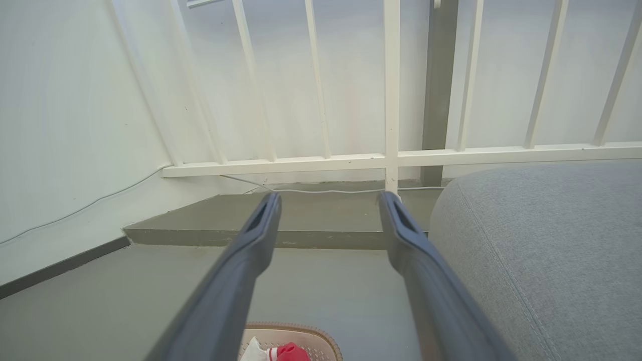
Is the point at (483,186) farther from the camera than the point at (506,104), or is it the other way around?
[A] the point at (483,186)
[B] the point at (506,104)
B

Guess how far the point at (125,192) is from the lens.
[A] 159.3 centimetres
[B] 89.8 centimetres
B

What is the distance between the point at (483,186) and the seat at (546,241), measured point to point?
[A] 7.7 centimetres
[B] 15.0 centimetres
B

Could you estimate how far the seat at (546,241) is from the camera?
[A] 260.2 centimetres
[B] 59.5 centimetres
[C] 124.5 centimetres
[D] 28.5 centimetres
D

What's the distance from my viewpoint to the point at (569,18)?
[A] 69.6 centimetres
[B] 97.6 centimetres
A

